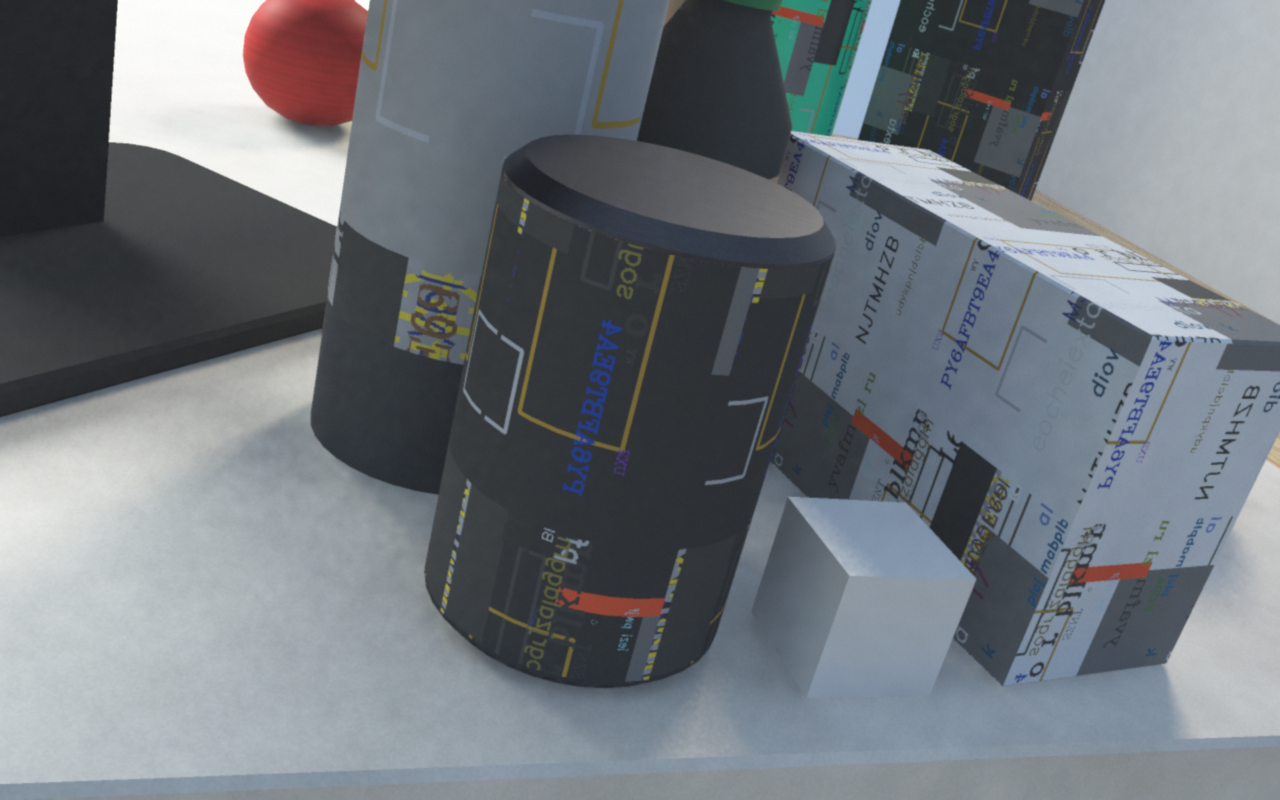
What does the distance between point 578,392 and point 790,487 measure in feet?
0.544

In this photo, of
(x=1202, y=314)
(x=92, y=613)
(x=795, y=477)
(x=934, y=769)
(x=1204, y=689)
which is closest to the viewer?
(x=92, y=613)

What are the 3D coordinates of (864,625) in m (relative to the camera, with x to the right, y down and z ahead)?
(0.053, 0.053, 0.298)

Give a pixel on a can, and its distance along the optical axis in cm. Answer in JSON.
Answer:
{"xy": [619, 405], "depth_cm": 25.4}

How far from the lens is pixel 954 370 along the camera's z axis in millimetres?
344

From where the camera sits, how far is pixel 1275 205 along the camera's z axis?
14.139 feet

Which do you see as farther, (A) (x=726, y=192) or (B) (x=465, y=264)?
(B) (x=465, y=264)

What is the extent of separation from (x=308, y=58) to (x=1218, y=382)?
0.469 metres

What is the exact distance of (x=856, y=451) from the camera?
380mm

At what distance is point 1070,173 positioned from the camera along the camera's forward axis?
5294 mm

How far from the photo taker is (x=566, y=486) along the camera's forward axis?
0.262m

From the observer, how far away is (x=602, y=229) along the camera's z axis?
0.242 meters

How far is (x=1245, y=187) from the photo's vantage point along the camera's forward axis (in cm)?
443.5

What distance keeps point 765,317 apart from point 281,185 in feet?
1.213

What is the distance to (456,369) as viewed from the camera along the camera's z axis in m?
0.334

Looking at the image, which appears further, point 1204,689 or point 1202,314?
point 1204,689

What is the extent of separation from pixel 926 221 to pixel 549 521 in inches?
6.00

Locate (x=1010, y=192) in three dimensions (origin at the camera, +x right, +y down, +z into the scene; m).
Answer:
(0.119, -0.067, 0.408)
